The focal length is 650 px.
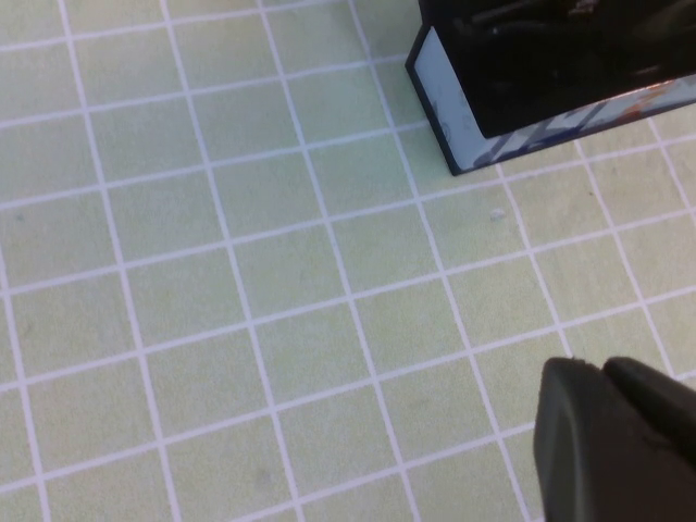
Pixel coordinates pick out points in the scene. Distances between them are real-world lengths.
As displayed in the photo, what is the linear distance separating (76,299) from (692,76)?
12.07 inches

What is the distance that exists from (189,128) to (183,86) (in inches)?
0.90

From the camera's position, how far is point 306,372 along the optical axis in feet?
0.956

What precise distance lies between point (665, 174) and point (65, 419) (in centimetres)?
31.6

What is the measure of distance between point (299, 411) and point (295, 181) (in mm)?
109

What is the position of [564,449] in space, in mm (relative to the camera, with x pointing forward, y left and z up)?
(79, -26, -21)

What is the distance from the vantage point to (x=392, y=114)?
0.335 metres

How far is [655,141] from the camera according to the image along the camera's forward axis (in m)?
0.357

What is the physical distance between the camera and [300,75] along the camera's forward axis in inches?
13.12

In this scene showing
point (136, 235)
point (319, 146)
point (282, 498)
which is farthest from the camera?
point (319, 146)

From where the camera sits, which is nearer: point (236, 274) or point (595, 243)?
point (236, 274)

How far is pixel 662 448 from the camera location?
0.265 feet

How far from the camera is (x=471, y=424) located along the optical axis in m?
0.297

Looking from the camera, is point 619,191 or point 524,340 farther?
point 619,191

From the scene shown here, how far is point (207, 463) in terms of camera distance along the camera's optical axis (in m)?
0.274

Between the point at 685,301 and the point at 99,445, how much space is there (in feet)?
0.932

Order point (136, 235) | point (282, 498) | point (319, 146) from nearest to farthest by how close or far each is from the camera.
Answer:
point (282, 498), point (136, 235), point (319, 146)

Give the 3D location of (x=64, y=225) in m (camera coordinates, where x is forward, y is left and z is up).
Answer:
(0.293, 0.124, 0.020)

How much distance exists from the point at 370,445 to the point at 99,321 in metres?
0.129

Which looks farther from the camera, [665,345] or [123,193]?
[665,345]

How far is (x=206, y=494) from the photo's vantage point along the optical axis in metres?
0.271

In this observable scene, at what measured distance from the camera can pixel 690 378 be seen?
322 mm

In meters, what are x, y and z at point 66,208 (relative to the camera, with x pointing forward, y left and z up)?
(0.295, 0.124, 0.028)
